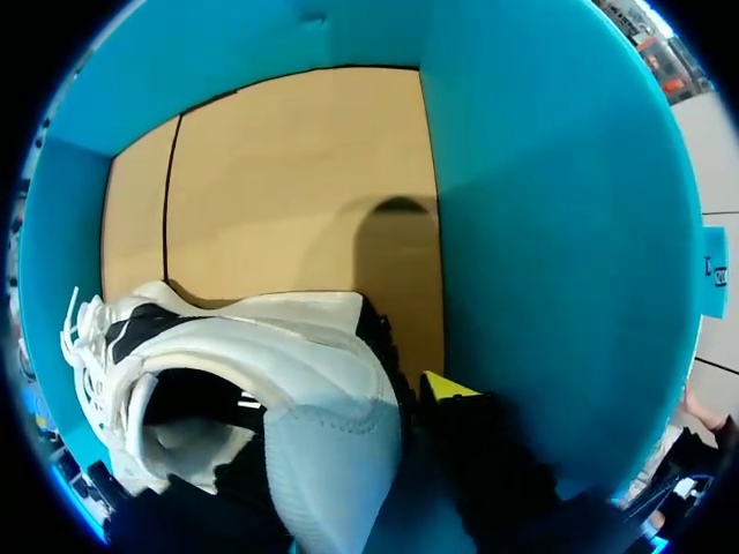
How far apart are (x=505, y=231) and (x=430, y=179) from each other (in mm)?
82

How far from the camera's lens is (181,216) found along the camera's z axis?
0.130m

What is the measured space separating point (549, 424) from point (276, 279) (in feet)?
0.501

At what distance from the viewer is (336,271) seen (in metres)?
0.142

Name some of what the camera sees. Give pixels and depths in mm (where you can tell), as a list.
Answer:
- shoebox (554,231): 49 mm
- white shoe (231,381)

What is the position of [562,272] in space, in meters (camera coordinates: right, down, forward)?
(0.043, -0.003, 0.048)

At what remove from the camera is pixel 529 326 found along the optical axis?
0.064m

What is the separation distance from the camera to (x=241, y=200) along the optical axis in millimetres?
134

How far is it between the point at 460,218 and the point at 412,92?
10.8cm

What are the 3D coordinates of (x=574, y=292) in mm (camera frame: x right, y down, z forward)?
(44, 2, 44)

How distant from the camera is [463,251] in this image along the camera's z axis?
0.113m

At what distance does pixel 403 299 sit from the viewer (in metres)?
0.146

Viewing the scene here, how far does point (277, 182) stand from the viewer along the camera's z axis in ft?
0.442

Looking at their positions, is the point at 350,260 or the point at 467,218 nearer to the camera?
the point at 467,218

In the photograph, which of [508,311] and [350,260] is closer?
[508,311]

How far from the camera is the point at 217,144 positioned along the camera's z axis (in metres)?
0.127
